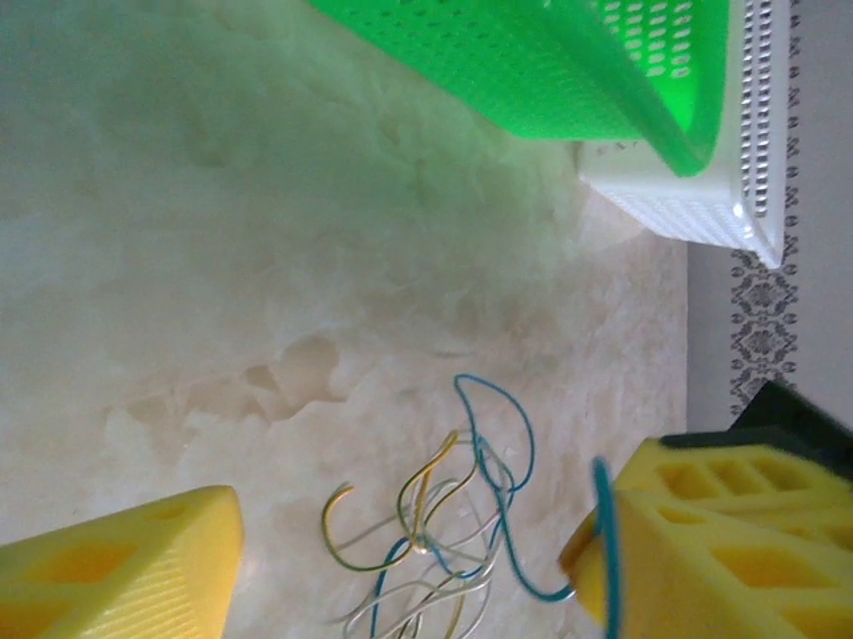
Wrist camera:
Question: Given that the green plastic basket near column 555, row 69 won't move, must the white basket near column 729, row 207 go left or right to reach it?
Answer: Left.

Question: If someone dragged the white basket near column 729, row 207 to the green plastic basket near column 555, row 69, would that drag bring the object closer to the camera or farther from it?
Answer: Closer.

Question: On the screen, to get to the green plastic basket near column 555, row 69, which vertical direction does the white basket near column 729, row 207 need to take?
Answer: Up.

